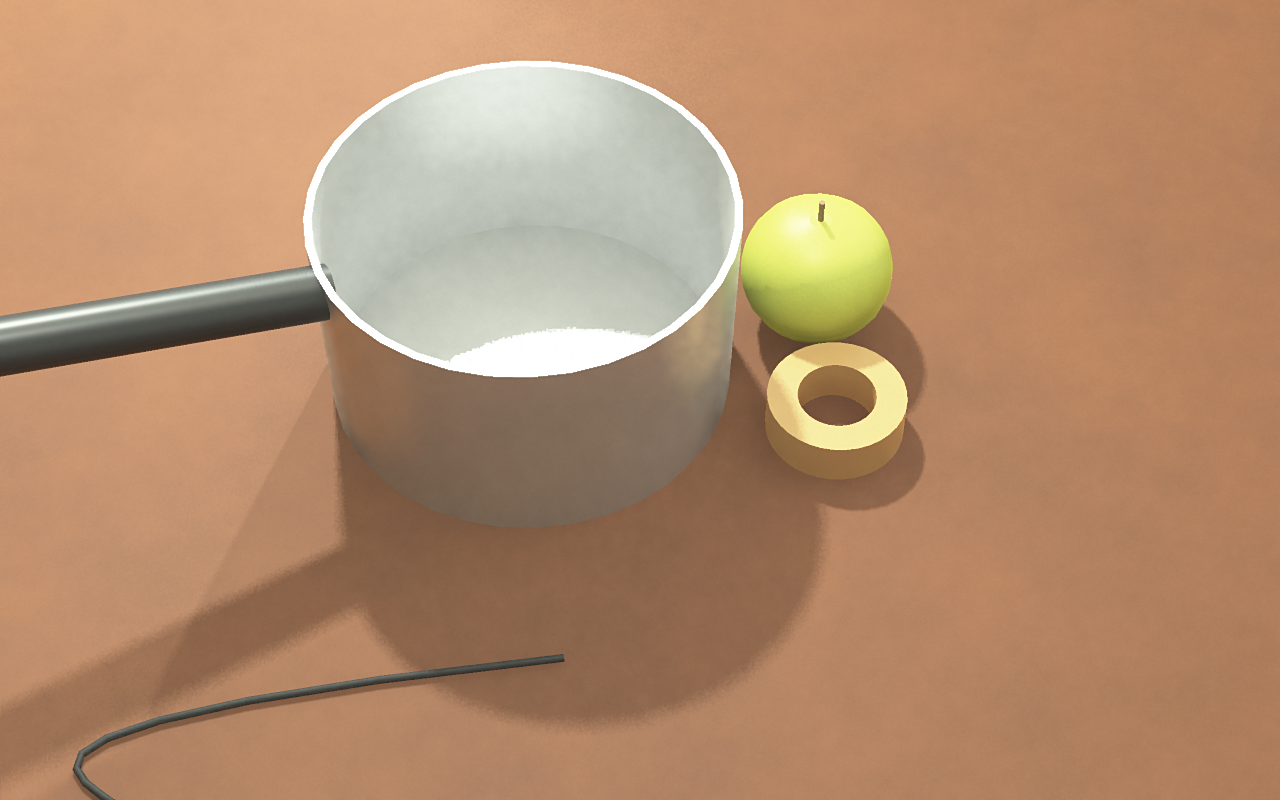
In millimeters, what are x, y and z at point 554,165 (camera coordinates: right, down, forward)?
(-36, -100, 1045)

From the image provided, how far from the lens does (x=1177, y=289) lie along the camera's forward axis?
1.054 m

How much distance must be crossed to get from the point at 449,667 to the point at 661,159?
0.233 meters

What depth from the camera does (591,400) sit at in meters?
0.915

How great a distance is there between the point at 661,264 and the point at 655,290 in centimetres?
1.5

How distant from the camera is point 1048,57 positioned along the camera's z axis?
3.766 feet

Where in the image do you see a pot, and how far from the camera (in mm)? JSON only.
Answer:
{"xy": [489, 276], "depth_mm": 1053}

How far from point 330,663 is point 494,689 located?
0.209 feet

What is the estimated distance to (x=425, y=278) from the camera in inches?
41.42

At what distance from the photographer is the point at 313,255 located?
936mm

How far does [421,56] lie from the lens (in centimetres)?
114.8

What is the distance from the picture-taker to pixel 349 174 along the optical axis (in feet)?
3.248

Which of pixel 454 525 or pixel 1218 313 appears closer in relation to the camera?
pixel 454 525

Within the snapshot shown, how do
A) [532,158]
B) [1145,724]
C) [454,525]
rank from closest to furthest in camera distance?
[1145,724]
[454,525]
[532,158]

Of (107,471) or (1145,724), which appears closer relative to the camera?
(1145,724)

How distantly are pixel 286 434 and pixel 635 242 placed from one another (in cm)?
17.5

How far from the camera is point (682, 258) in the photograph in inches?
41.07

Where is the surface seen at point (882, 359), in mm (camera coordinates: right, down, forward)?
(99, -17, 1003)
